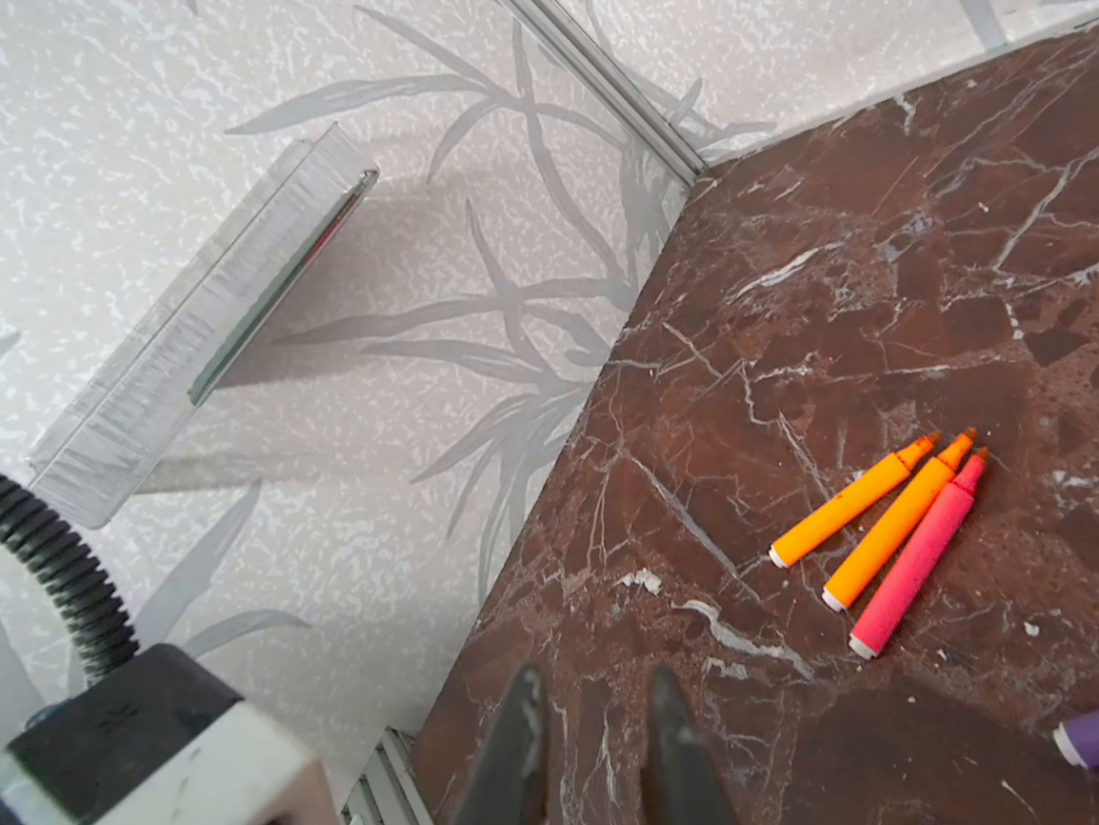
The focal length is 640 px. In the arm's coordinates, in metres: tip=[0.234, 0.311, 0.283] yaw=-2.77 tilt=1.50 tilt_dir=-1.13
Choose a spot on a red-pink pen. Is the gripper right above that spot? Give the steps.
Red-pink pen: pixel (955, 498)
Going straight down, the gripper lands at: (578, 695)
Gap right in the image: about 0.018 m
Gap up in the image: about 0.188 m
Image right, in the arm's axes = (cos(yaw), sin(yaw)) = (cos(-2.77), sin(-2.77)) = (-0.932, -0.363)
Image up, in the arm's axes = (-sin(yaw), cos(yaw)) = (0.363, -0.932)
Move = gap right * image right + gap up * image up = 0.018 * (-0.932, -0.363) + 0.188 * (0.363, -0.932) = (0.051, -0.182) m
Target = tip + move = (0.234, 0.311) + (0.051, -0.182) = (0.285, 0.129) m
Distance to move = sqrt(0.051^2 + (-0.182)^2) = 0.189 m
Lined up (within 0.02 m)? 0.189 >= 0.02, so no
